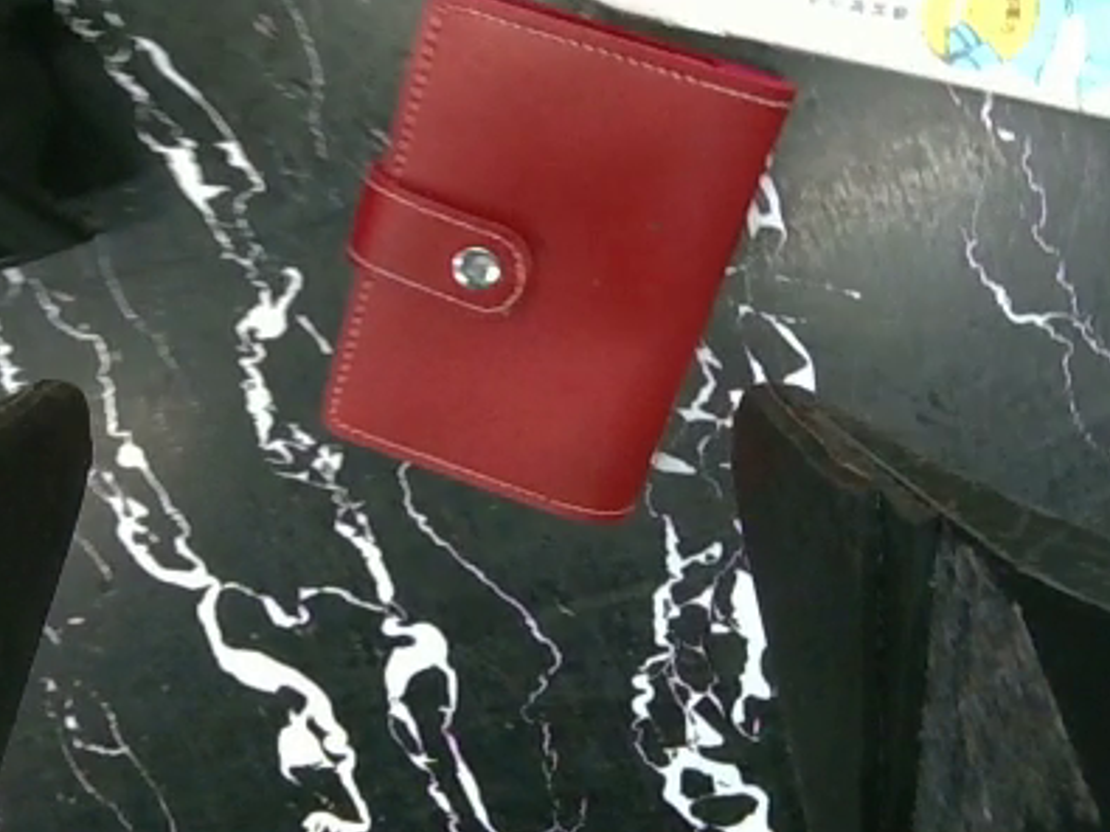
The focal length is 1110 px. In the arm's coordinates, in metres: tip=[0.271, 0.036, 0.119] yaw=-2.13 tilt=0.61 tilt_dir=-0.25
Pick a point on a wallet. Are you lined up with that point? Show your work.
Wallet: at (552, 217)
Going straight down, the gripper lands at: (502, 241)
Error right in the image: about 0.010 m
Error up in the image: about 0.004 m
Image right, in the arm's axes = (cos(yaw), sin(yaw)) = (cos(-2.13), sin(-2.13)) = (-0.531, -0.848)
Image up, in the arm's axes = (-sin(yaw), cos(yaw)) = (0.848, -0.531)
Move = error right * image right + error up * image up = 0.010 * (-0.531, -0.848) + 0.004 * (0.848, -0.531) = (-0.002, -0.011) m
Target = tip + move = (0.271, 0.036) + (-0.002, -0.011) = (0.269, 0.025) m
Length of the move = sqrt((-0.002)^2 + (-0.011)^2) = 0.011 m
Lined up (within 0.02 m)? 0.011 < 0.02, so yes
